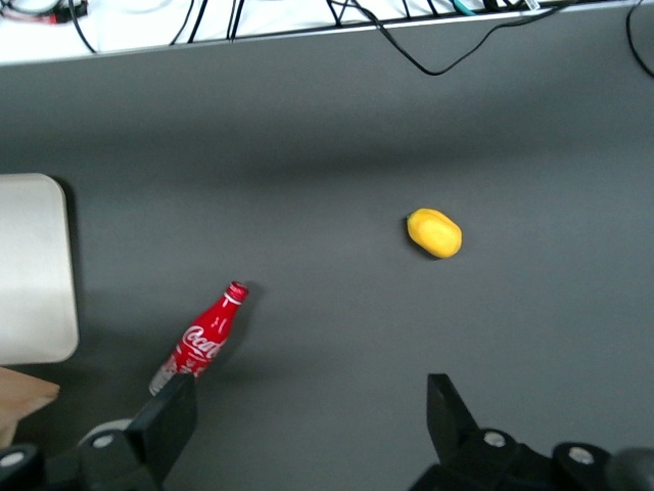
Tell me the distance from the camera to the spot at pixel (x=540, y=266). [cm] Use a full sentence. The estimated depth of the spot at pixel (x=540, y=266) from the camera is 58.1 cm.
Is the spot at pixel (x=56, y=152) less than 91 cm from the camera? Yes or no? yes
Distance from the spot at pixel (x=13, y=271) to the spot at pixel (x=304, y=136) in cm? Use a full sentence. Between the spot at pixel (x=304, y=136) and the spot at pixel (x=13, y=271), the distance is 46.6 cm.
